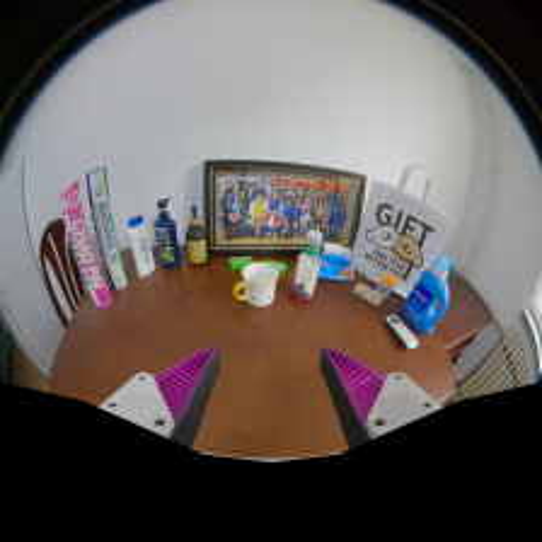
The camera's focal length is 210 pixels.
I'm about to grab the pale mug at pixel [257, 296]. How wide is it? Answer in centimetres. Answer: 8.9 cm
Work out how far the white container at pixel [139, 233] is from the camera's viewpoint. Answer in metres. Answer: 0.549 m
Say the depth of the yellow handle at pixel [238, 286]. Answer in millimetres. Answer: 533 mm
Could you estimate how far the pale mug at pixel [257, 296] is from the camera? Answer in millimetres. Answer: 549 mm
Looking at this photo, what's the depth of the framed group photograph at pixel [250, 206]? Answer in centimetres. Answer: 71.5 cm
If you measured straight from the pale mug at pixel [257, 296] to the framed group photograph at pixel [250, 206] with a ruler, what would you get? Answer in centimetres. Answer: 33.6 cm
